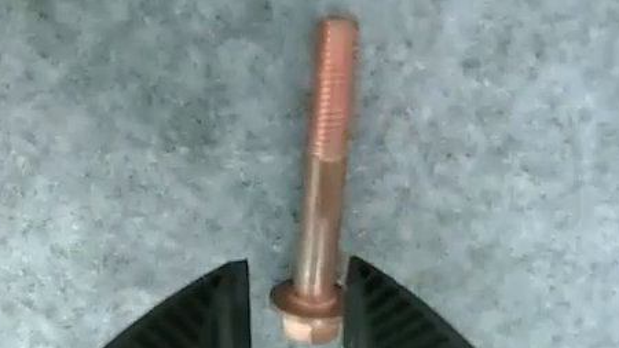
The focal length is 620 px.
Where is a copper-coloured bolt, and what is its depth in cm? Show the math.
Location: (318, 160)
Edges: (304, 340), (323, 18)
Size in the image = √((323 − 304)² + (340 − 18)²) = 323 px
Real size ≈ 7.5 cm
Depth = focal length × real size ÷ size in the image = 620 × 7.5 ÷ 323 = 14.4 cm
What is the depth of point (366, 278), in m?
0.128
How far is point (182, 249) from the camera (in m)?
0.158
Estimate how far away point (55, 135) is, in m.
0.147
